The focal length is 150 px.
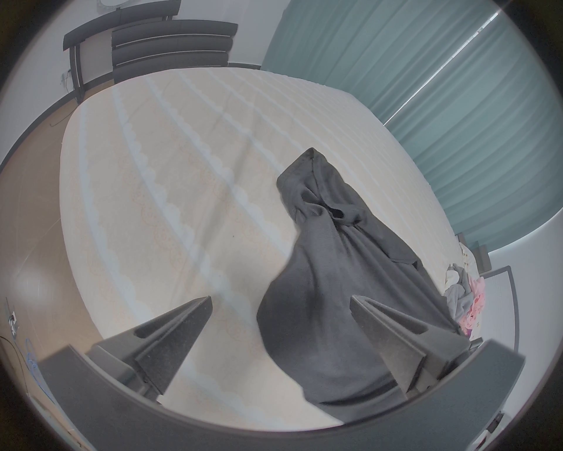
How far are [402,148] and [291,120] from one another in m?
1.004

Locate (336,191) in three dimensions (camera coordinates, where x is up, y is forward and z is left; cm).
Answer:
(5.2, 22.2, -8.6)

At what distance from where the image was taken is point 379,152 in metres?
0.453

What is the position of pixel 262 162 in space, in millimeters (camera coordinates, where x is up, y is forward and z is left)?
(88, 205, 25)

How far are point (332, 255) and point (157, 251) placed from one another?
183 millimetres

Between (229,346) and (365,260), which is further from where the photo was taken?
(365,260)

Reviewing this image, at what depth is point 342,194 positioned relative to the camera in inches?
8.82

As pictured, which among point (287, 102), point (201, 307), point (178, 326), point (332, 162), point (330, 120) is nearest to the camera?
point (178, 326)

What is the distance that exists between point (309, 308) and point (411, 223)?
41.1cm

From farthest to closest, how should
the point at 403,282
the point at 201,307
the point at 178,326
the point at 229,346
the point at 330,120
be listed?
1. the point at 330,120
2. the point at 403,282
3. the point at 229,346
4. the point at 201,307
5. the point at 178,326

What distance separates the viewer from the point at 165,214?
129 millimetres

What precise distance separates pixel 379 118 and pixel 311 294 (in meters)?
1.568

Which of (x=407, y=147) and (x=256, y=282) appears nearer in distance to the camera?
(x=256, y=282)

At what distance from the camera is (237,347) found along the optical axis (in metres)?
0.112

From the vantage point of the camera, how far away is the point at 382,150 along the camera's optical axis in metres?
0.488

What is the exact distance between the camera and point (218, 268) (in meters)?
0.133

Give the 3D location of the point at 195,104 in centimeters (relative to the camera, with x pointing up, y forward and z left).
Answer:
(21.5, 20.3, 15.2)

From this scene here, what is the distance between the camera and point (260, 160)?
0.672 ft

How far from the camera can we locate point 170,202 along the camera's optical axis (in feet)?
0.445

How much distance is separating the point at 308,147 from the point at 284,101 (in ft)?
0.601

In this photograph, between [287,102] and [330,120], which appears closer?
[287,102]

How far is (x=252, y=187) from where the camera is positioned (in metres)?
0.183

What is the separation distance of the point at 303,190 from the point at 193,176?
13.8 centimetres
